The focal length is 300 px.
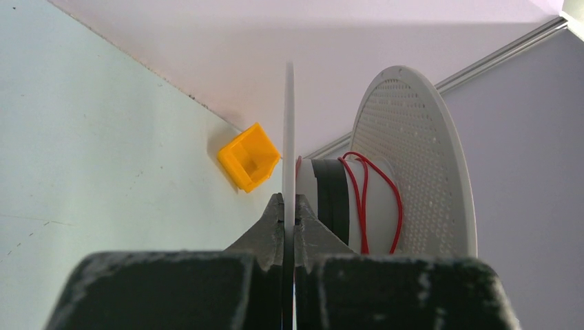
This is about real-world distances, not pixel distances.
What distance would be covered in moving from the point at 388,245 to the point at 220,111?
753 millimetres

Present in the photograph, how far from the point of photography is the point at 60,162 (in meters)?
0.389

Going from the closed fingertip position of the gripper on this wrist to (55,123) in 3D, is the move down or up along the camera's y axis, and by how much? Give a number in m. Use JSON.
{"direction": "up", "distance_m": 0.077}

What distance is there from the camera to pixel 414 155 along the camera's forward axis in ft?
0.455

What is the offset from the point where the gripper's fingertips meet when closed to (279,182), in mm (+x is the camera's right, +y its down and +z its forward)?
(-44, 36, 800)

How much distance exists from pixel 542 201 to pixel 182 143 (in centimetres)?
87.6

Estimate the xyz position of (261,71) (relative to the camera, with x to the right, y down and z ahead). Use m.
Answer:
(-0.084, -0.240, 0.754)

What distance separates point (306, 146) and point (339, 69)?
1.134 feet

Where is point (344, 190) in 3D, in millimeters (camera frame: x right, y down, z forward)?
(27, 14, 161)

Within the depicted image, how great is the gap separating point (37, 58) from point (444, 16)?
33.42 inches

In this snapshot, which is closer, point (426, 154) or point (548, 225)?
point (426, 154)

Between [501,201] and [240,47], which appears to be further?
[501,201]

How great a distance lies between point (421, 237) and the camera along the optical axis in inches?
5.13

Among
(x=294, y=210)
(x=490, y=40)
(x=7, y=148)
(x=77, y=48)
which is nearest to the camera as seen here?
(x=294, y=210)

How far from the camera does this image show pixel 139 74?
61.0cm

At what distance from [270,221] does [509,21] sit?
1011 millimetres

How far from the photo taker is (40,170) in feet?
1.192

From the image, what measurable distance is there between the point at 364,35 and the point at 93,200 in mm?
674

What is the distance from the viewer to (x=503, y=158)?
0.809m

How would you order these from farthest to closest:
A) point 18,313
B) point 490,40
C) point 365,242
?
point 490,40 > point 18,313 > point 365,242

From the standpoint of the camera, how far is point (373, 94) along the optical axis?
200 mm

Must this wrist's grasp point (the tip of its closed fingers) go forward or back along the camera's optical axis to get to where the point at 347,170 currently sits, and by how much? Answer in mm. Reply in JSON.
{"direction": "forward", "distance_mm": 22}

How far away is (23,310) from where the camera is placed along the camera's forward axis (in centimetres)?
29.2

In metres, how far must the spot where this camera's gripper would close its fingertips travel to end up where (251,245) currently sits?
0.066

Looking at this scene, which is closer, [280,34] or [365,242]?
[365,242]

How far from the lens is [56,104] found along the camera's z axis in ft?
1.390

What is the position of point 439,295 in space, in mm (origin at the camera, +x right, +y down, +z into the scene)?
(16, 14, 32)
